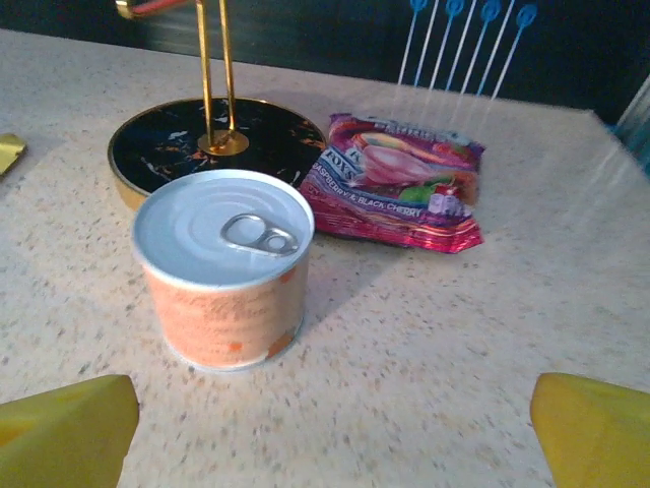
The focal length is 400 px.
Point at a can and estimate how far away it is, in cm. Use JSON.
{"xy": [222, 269], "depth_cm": 15.0}
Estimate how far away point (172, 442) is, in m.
0.161
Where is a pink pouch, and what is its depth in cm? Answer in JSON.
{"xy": [397, 182], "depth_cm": 25.7}
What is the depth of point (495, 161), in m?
0.354
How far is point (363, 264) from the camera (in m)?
0.244
